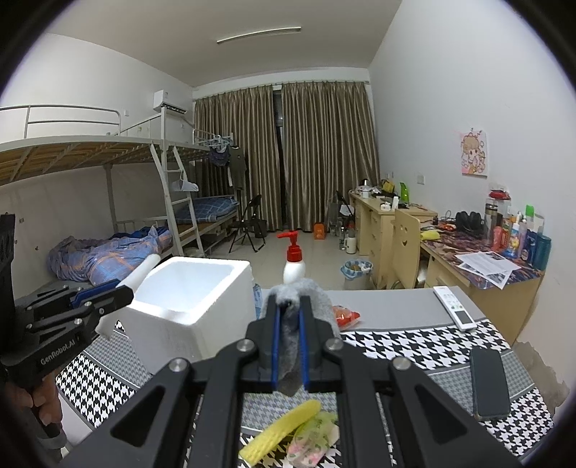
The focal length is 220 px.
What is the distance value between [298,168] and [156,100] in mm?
2700

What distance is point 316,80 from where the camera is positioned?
311.4 cm

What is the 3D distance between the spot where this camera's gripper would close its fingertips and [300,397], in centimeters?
24.0

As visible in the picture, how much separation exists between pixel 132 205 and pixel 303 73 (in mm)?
3561

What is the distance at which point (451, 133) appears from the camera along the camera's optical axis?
46.99 inches

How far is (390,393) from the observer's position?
0.054 meters

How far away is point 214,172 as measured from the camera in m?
3.846

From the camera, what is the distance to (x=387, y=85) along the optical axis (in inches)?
90.72

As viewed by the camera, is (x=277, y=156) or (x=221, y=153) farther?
(x=277, y=156)

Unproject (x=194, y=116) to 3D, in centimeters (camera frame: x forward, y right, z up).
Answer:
(354.8, -186.7, 254.9)

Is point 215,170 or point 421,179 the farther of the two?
point 215,170

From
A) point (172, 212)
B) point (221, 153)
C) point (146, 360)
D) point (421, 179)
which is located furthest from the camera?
point (221, 153)

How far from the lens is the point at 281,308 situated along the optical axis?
11.0 centimetres

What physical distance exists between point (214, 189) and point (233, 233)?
991 millimetres

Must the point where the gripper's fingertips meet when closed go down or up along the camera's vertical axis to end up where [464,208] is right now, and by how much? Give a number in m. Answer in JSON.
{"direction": "up", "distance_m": 0.304}

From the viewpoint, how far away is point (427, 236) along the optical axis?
0.920m

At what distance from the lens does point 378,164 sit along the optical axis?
3.400 metres

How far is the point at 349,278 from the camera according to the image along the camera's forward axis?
1739 mm

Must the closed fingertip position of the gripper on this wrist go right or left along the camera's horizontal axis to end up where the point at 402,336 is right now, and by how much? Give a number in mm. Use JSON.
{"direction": "right", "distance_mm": 227}

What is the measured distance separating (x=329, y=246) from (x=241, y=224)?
135.7 centimetres

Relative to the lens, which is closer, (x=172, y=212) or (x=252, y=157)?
(x=172, y=212)

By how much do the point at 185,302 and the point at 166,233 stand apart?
178.0 cm

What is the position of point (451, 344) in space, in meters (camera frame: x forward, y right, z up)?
(0.316, 0.325, -0.197)

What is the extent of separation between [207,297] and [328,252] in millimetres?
2743

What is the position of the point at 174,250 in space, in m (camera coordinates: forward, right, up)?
(2.008, -1.142, -0.046)

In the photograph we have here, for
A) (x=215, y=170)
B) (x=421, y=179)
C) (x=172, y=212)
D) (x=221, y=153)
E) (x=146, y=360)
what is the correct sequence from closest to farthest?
1. (x=146, y=360)
2. (x=172, y=212)
3. (x=421, y=179)
4. (x=221, y=153)
5. (x=215, y=170)

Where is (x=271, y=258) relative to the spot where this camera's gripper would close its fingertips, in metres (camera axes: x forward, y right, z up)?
(2.716, -0.222, -0.129)
